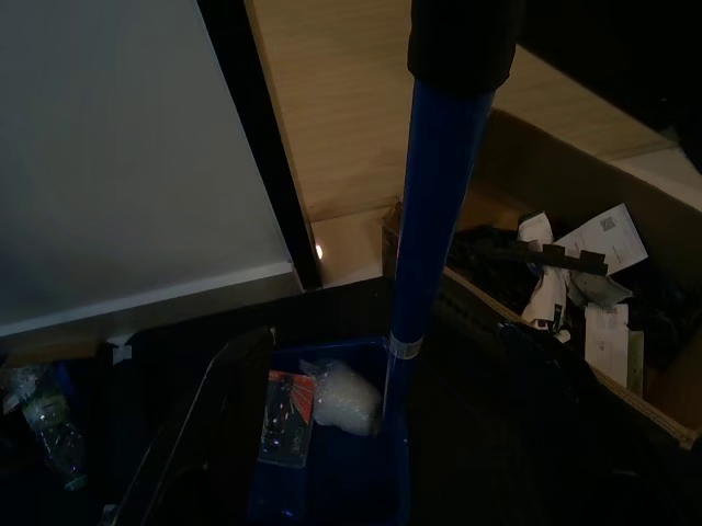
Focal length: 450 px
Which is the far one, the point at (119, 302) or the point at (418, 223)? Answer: the point at (119, 302)
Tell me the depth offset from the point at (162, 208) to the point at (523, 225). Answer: approx. 17.7 cm
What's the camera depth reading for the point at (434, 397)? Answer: approx. 64.1 cm
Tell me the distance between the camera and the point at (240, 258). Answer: approx. 63.6 cm
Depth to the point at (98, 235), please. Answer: approx. 51.9 cm
